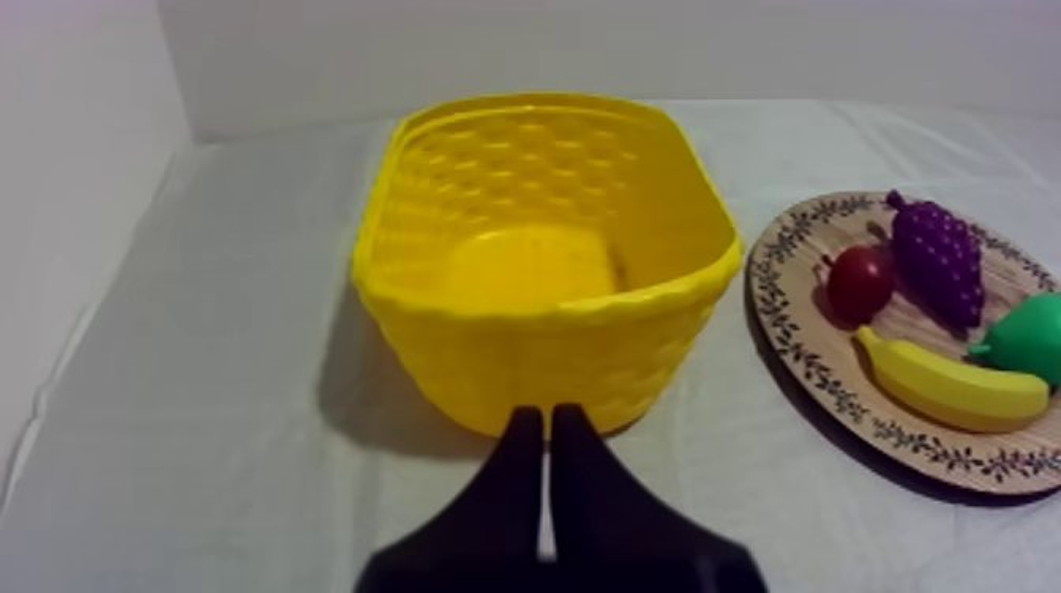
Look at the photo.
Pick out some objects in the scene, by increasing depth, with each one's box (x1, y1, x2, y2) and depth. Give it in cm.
- yellow toy banana: [856, 326, 1048, 432]; 30.3 cm
- green toy fruit: [969, 293, 1061, 385]; 31.7 cm
- red toy apple: [824, 246, 895, 325]; 37.3 cm
- purple toy grapes: [887, 191, 985, 330]; 38.7 cm
- round patterned plate: [748, 194, 1061, 494]; 42.6 cm
- yellow plastic basket: [352, 95, 740, 435]; 46.5 cm

